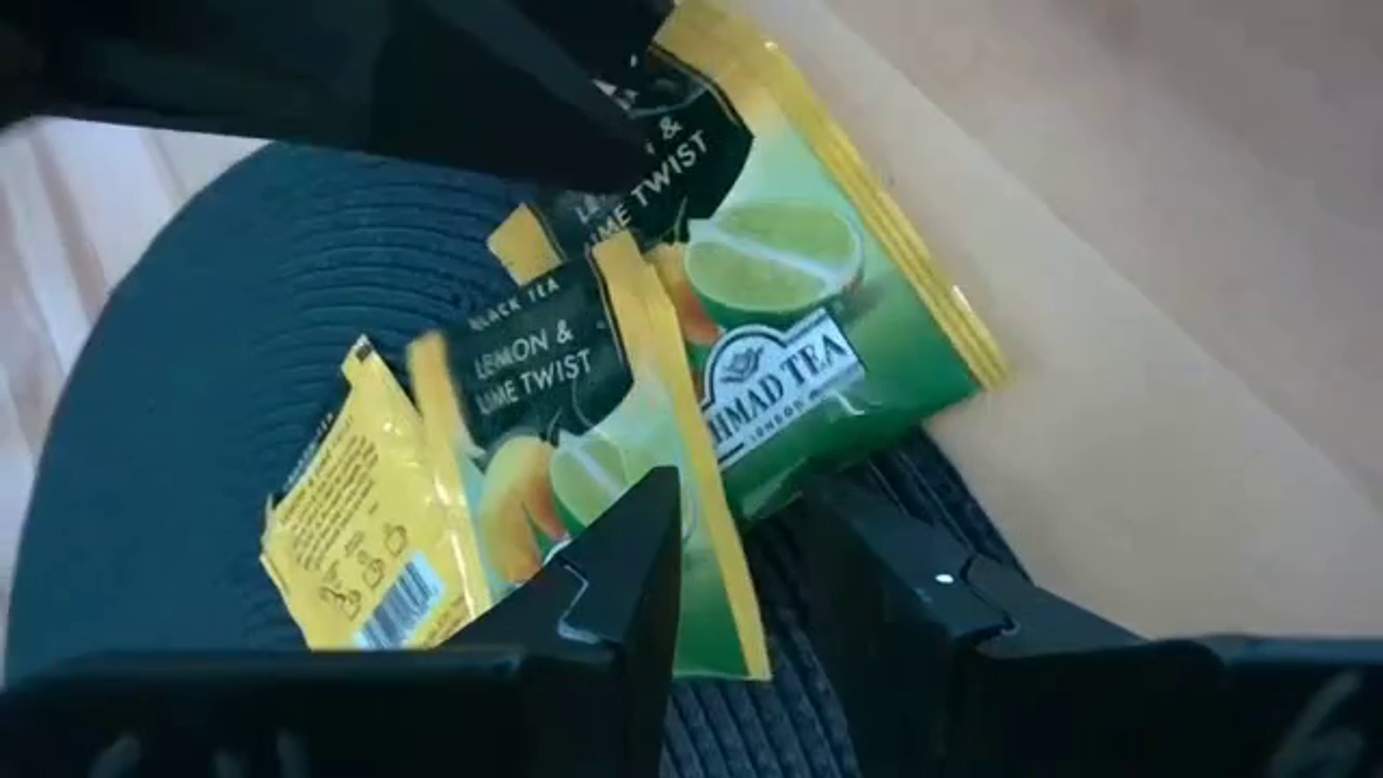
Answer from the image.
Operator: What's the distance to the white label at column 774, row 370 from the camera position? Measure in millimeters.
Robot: 105 millimeters.
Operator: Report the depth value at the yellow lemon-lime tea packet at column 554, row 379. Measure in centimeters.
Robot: 13 centimeters.
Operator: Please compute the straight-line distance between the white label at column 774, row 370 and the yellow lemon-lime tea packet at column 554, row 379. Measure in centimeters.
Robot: 4 centimeters.
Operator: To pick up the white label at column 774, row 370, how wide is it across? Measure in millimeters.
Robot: 17 millimeters.
